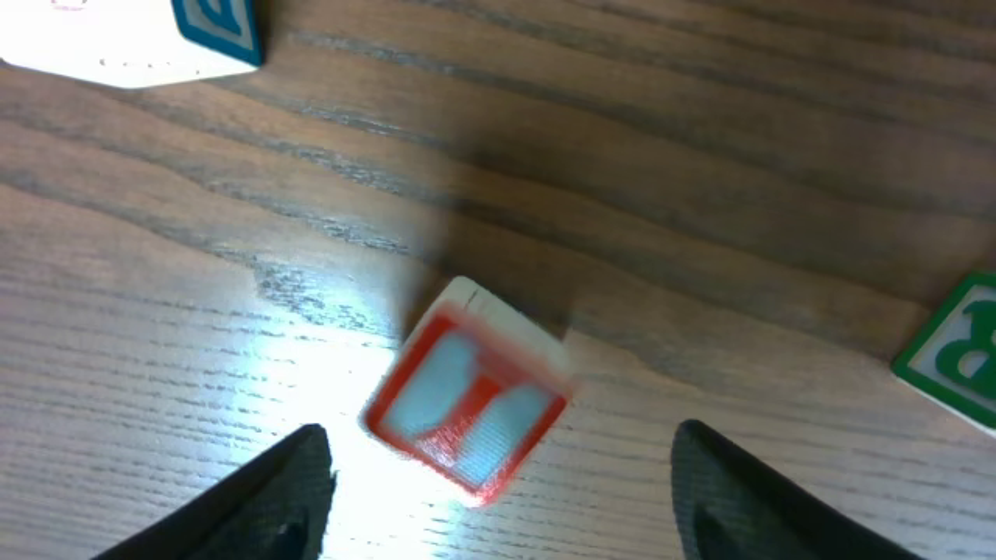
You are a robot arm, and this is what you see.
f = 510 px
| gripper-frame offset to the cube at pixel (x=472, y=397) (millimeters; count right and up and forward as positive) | -4, +12, +5 |
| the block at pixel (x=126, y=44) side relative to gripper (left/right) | left |
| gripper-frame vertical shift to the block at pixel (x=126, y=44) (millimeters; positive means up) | +72 |
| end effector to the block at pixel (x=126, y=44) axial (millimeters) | 18 |
